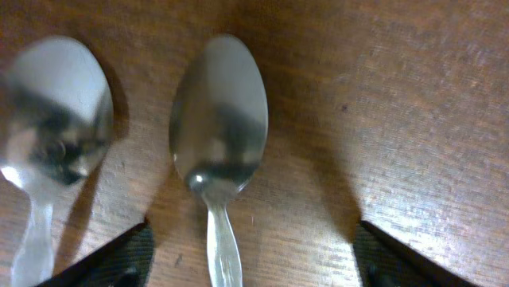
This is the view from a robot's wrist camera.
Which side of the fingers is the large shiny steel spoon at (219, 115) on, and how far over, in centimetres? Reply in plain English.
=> The horizontal offset in the image from the tool tip to the large shiny steel spoon at (219, 115) is 0.9 centimetres to the left.
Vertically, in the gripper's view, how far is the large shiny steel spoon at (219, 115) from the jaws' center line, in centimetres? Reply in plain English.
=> Looking through the wrist camera, the vertical separation between the gripper's forward line and the large shiny steel spoon at (219, 115) is 4.8 centimetres up.
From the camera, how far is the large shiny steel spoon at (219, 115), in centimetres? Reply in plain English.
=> The camera is separated from the large shiny steel spoon at (219, 115) by 7.1 centimetres.
